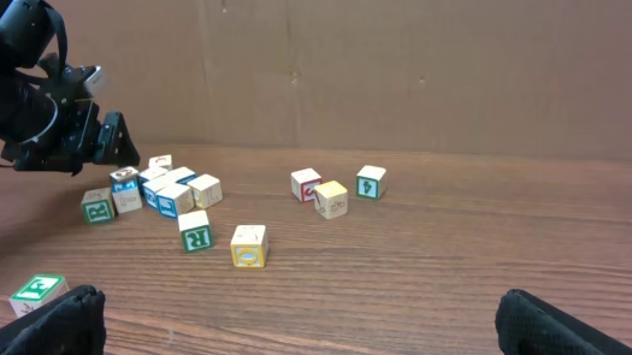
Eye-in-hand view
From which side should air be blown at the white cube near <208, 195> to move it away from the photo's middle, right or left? right
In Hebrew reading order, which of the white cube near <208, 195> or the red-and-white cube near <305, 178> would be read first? the red-and-white cube
